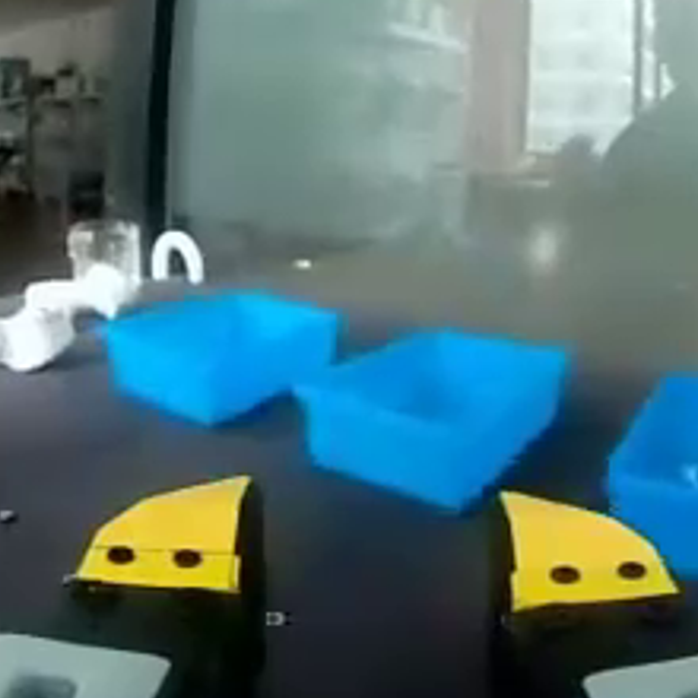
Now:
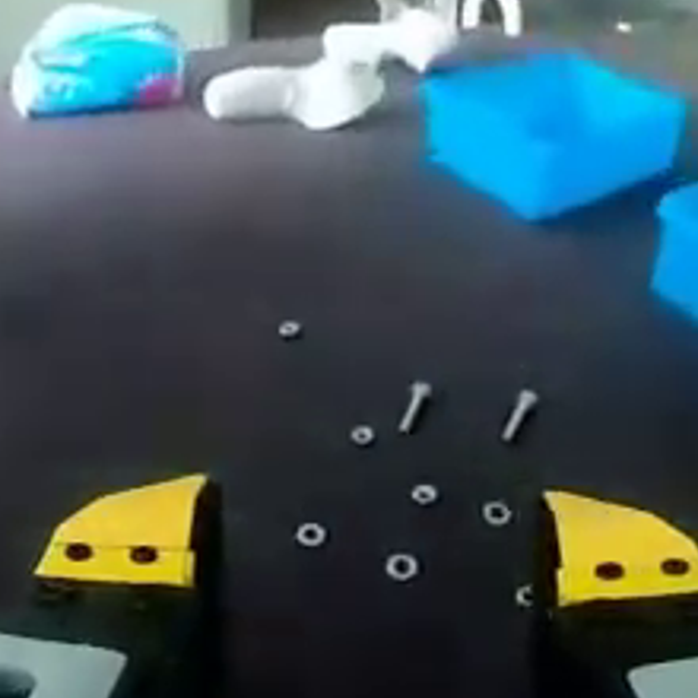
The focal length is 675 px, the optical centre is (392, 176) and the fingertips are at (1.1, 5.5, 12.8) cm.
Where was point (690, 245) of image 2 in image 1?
[336, 416]
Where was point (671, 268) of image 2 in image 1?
[321, 437]
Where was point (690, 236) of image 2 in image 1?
[335, 409]
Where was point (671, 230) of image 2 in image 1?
[314, 405]
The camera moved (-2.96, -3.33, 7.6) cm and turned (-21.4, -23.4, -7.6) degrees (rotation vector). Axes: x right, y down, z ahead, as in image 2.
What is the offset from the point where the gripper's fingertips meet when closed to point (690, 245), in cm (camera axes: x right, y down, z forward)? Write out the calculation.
In image 1: (336, 416)
Lens distortion: too large to triangulate
Depth by eye ≈ 30.6 cm
Right of the camera ≈ 14.5 cm
Down from the camera ≈ 3.4 cm
From the fingertips = (right, down, depth) − fingertips = (14.5, 3.4, 30.6) − (1.1, 5.5, 12.8) = (13.4, -2.1, 17.8) cm
Between the fingers? no
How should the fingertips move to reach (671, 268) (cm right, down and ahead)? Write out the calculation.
In image 1: (321, 437)
Lens distortion: too large to triangulate
Depth by eye ≈ 32.0 cm
Right of the camera ≈ 14.1 cm
Down from the camera ≈ 4.7 cm
From the fingertips = (right, down, depth) − fingertips = (14.1, 4.7, 32.0) − (1.1, 5.5, 12.8) = (13.0, -0.8, 19.2) cm
Between the fingers? no
